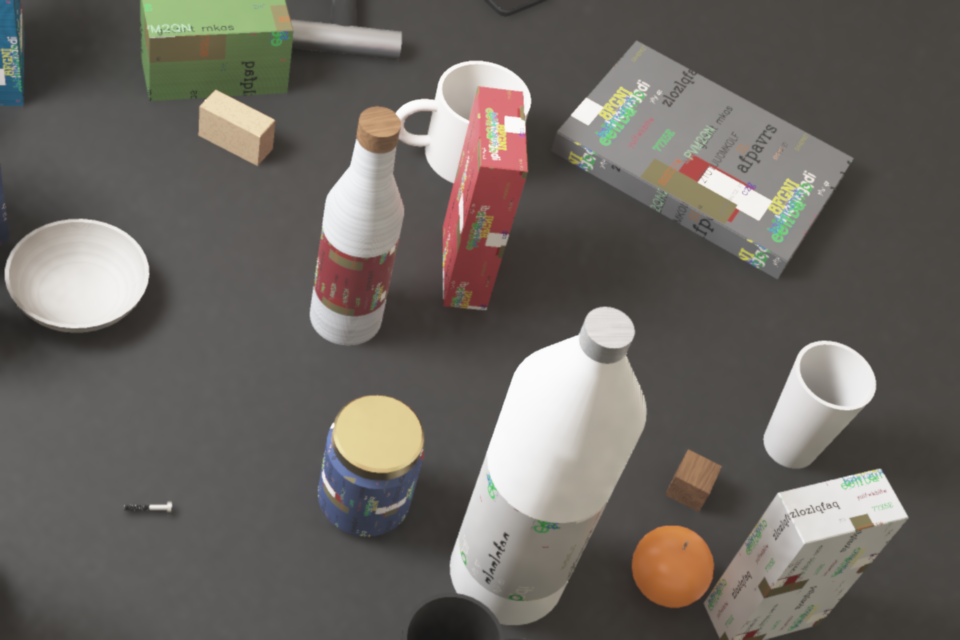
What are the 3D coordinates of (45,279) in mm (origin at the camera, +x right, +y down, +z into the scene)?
(-352, -33, 1175)

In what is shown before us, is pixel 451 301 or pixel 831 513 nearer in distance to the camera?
pixel 831 513

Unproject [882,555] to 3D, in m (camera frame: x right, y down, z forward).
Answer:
(0.323, 0.189, 1.165)

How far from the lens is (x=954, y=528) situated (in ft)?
3.92

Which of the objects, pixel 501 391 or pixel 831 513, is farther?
pixel 501 391

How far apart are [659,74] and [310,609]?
2.165ft

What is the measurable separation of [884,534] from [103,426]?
0.58 metres

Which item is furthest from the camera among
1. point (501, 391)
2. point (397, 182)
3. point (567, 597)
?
point (397, 182)

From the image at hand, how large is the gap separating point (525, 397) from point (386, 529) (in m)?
0.24

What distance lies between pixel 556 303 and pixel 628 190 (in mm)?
157

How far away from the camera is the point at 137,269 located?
1.18 m

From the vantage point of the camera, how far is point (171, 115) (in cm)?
131.3

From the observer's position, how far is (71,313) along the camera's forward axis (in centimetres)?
116.0

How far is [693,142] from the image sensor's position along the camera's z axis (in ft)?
4.52

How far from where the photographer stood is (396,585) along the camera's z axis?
1.07m

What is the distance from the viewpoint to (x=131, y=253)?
1.18m

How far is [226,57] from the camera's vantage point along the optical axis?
1.30 m
